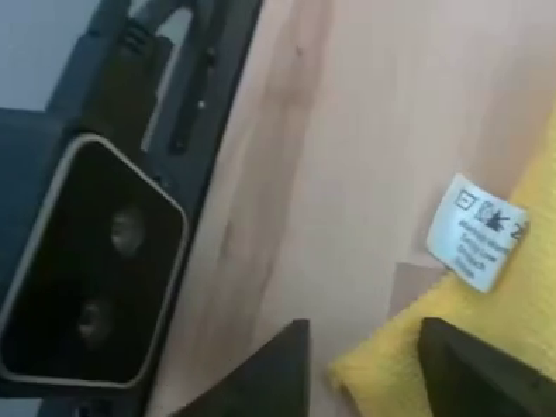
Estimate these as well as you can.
Where does the white care label sit, left or right, with respect to the gripper?
Answer: right
Give the depth of the white care label relative to the camera. No need to be exact.
Answer: ~10 cm
Would you say the end effector should go up or down, in its camera view, to point directly at the white care label?
Answer: up
